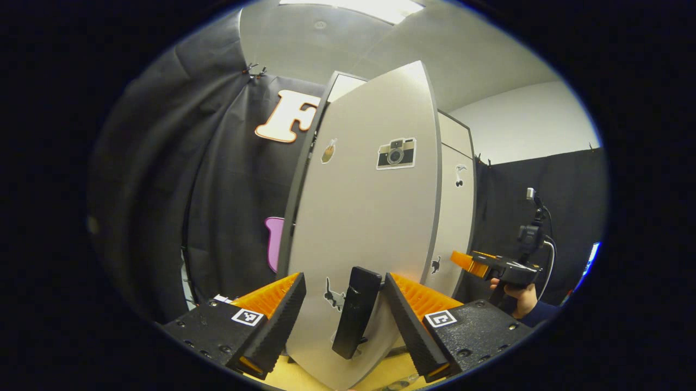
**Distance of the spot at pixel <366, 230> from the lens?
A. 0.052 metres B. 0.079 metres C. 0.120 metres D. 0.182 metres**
D.

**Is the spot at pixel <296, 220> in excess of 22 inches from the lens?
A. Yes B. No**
B.

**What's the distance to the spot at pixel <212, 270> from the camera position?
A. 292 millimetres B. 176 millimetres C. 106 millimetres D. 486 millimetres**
D.

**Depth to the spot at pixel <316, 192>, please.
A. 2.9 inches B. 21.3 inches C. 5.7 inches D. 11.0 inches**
D.

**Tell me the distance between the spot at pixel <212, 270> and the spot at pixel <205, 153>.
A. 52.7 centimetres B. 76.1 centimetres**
A.

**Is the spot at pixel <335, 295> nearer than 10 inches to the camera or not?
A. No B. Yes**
B.

